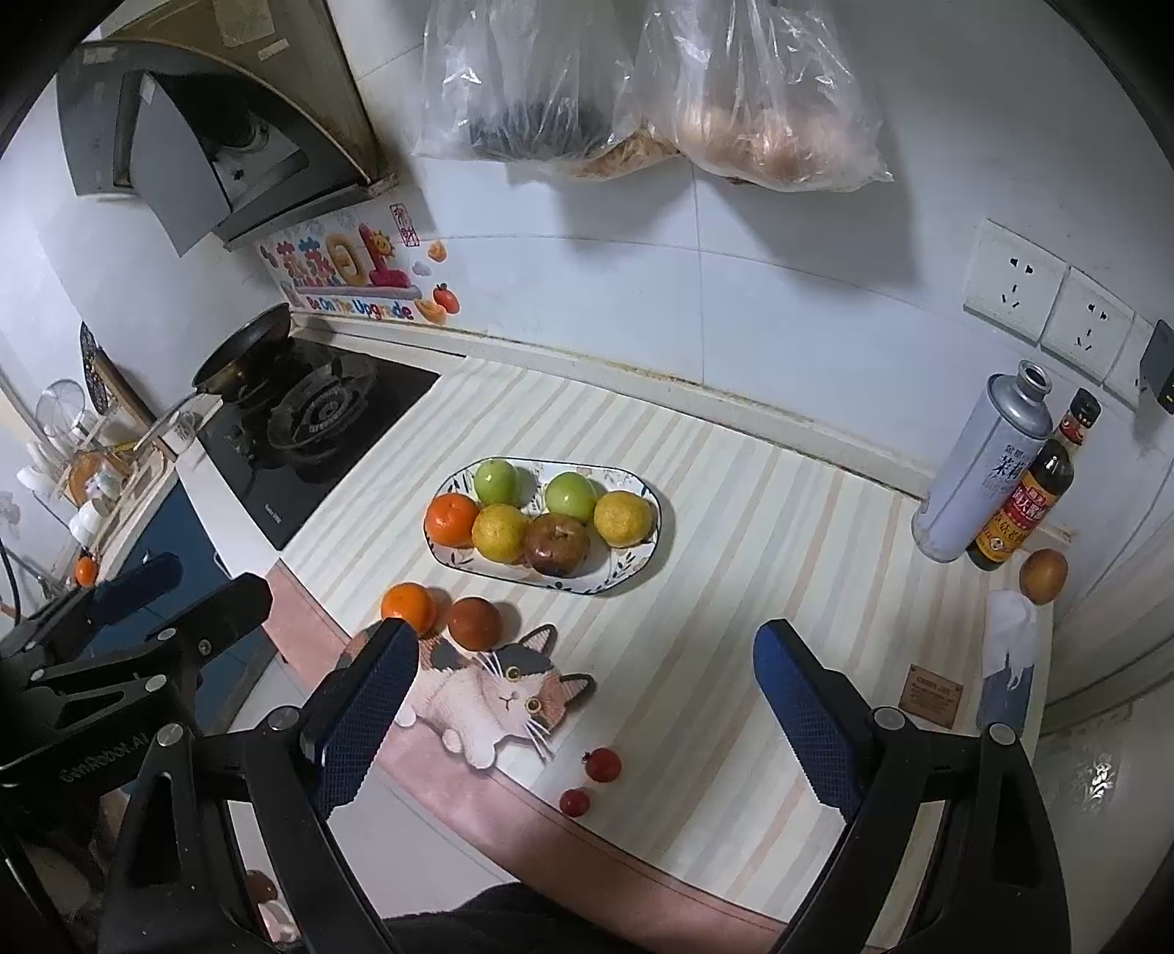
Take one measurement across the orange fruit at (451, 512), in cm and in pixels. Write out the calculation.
Real size: about 6.1 cm
Edge pixels: (445, 546), (456, 493)
Apparent size = sqrt((456 - 445)^2 + (546 - 493)^2) = 54 px
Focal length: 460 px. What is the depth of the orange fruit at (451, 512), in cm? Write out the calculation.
Depth = focal length * real size / apparent size = 460 * 6.1 / 54 = 52.0 cm
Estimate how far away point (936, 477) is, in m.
0.38
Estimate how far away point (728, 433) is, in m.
0.56
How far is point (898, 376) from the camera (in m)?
0.37
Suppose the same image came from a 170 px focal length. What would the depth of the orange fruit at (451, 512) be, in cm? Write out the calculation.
Depth = focal length * real size / apparent size = 170 * 6.1 / 54 = 19.2 cm
